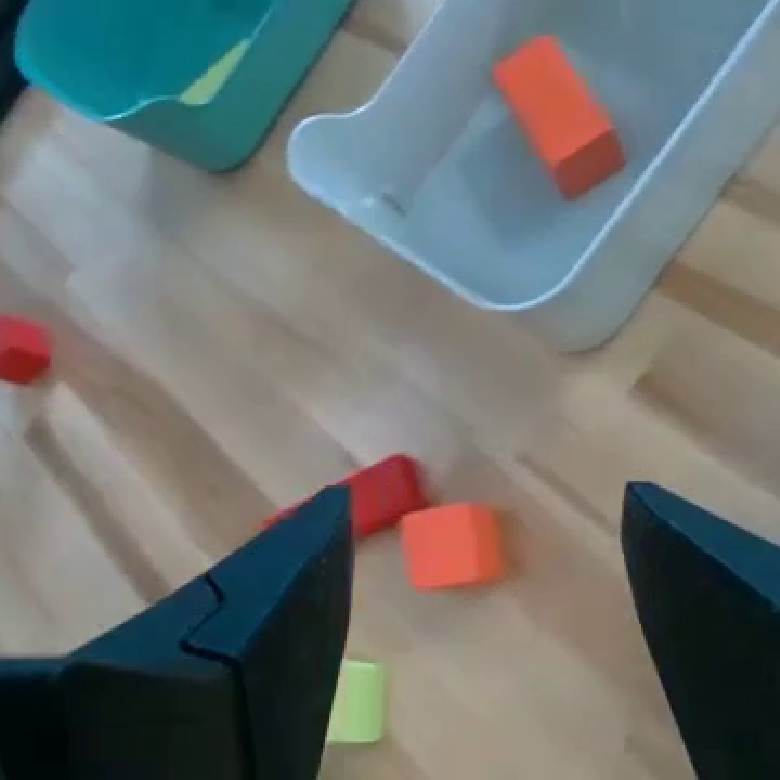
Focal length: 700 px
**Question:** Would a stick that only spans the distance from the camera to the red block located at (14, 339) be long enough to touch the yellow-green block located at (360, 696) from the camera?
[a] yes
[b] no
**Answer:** a

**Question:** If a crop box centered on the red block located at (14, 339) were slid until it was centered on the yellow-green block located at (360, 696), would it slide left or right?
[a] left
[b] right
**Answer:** b

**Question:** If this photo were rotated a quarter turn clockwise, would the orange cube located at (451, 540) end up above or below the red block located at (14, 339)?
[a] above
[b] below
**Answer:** b

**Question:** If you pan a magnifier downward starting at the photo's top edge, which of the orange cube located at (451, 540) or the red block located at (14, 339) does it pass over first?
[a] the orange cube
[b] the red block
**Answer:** b

